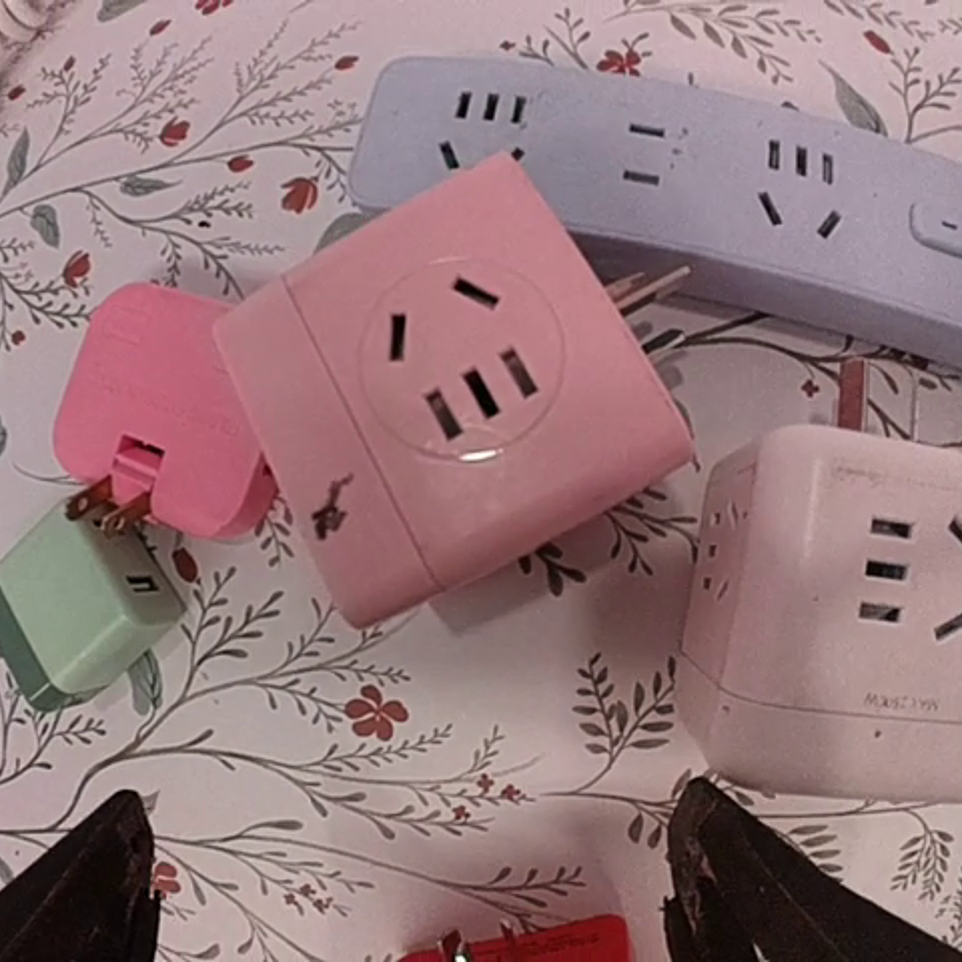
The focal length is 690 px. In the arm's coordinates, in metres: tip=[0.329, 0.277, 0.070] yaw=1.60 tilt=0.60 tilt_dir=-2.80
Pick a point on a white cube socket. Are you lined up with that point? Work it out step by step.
White cube socket: at (860, 612)
Where the gripper would land if lowered straight down: (462, 737)
Gap right in the image ≈ 0.068 m
Gap up in the image ≈ 0.030 m
Image right, in the arm's axes = (cos(yaw), sin(yaw)) = (cos(1.60), sin(1.60)) = (-0.029, 1.000)
Image up, in the arm's axes = (-sin(yaw), cos(yaw)) = (-1.000, -0.029)
Move = gap right × image right + gap up × image up = 0.068 × (-0.029, 1.000) + 0.030 × (-1.000, -0.029) = (-0.032, 0.067) m
Goal = tip + move = (0.329, 0.277) + (-0.032, 0.067) = (0.297, 0.344) m
Distance to move = √((-0.032)² + 0.067²) = 0.074 m
Lined up (within 0.02 m)? 0.074 ≥ 0.02, so no
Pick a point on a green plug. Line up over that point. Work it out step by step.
Green plug: at (79, 602)
Where the gripper would land if lowered straight down: (462, 737)
Gap right in the image ≈ -0.088 m
Gap up in the image ≈ 0.033 m
Image right, in the arm's axes = (cos(yaw), sin(yaw)) = (cos(1.60), sin(1.60)) = (-0.029, 1.000)
Image up, in the arm's axes = (-sin(yaw), cos(yaw)) = (-1.000, -0.029)
Move = gap right × image right + gap up × image up = -0.088 × (-0.029, 1.000) + 0.033 × (-1.000, -0.029) = (-0.030, -0.089) m
Goal = tip + move = (0.329, 0.277) + (-0.030, -0.089) = (0.299, 0.188) m
Distance to move = √((-0.030)² + (-0.089)²) = 0.094 m
Already lined up (within 0.02 m)? 0.094 ≥ 0.02, so no
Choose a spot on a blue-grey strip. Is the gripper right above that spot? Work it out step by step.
Blue-grey strip: at (700, 171)
Where the gripper would land if lowered straight down: (462, 737)
Gap right in the image ≈ 0.060 m
Gap up in the image ≈ 0.119 m
Image right, in the arm's axes = (cos(yaw), sin(yaw)) = (cos(1.60), sin(1.60)) = (-0.029, 1.000)
Image up, in the arm's axes = (-sin(yaw), cos(yaw)) = (-1.000, -0.029)
Move = gap right × image right + gap up × image up = 0.060 × (-0.029, 1.000) + 0.119 × (-1.000, -0.029) = (-0.121, 0.057) m
Goal = tip + move = (0.329, 0.277) + (-0.121, 0.057) = (0.208, 0.334) m
Distance to move = √((-0.121)² + 0.057²) = 0.134 m
Lined up (within 0.02 m)? 0.134 ≥ 0.02, so no
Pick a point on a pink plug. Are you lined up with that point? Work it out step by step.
Pink plug: at (159, 411)
Where the gripper would land if lowered straight down: (462, 737)
Gap right in the image ≈ -0.071 m
Gap up in the image ≈ 0.079 m
Image right, in the arm's axes = (cos(yaw), sin(yaw)) = (cos(1.60), sin(1.60)) = (-0.029, 1.000)
Image up, in the arm's axes = (-sin(yaw), cos(yaw)) = (-1.000, -0.029)
Move = gap right × image right + gap up × image up = -0.071 × (-0.029, 1.000) + 0.079 × (-1.000, -0.029) = (-0.077, -0.073) m
Goal = tip + move = (0.329, 0.277) + (-0.077, -0.073) = (0.252, 0.204) m
Distance to move = √((-0.077)² + (-0.073)²) = 0.106 m
Lined up (within 0.02 m)? 0.106 ≥ 0.02, so no
